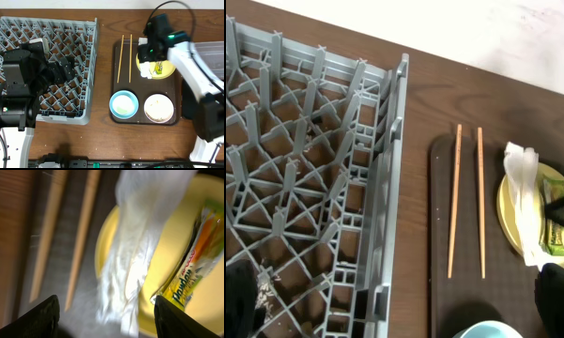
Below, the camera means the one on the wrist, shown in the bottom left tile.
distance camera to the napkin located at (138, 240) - 7 in
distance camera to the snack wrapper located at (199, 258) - 7 in
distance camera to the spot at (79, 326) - 8 in
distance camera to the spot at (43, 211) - 8 in
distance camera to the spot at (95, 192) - 7 in
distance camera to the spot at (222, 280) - 7 in
